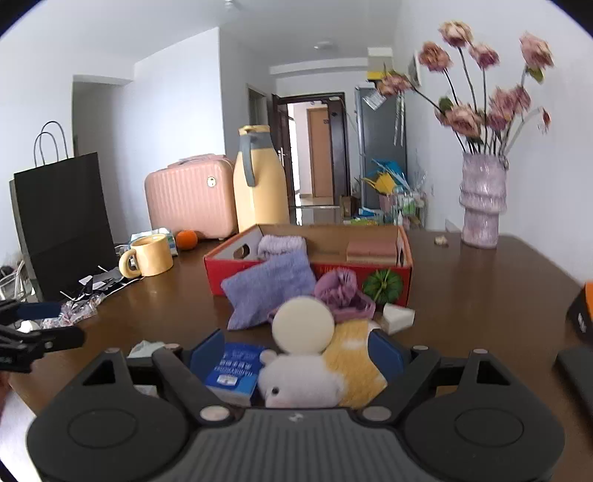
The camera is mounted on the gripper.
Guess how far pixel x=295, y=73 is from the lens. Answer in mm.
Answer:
Looks like 3908 mm.
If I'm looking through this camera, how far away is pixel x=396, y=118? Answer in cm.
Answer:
Pixel x=396, y=118 sits about 266.3 cm away.
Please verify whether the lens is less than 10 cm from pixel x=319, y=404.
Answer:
No.
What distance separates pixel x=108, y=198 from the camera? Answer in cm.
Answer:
That's 331.7 cm.
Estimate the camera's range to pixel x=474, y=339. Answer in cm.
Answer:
That's 29.6 cm.
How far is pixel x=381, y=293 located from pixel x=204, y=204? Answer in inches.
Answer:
Somewhere around 22.4 in.
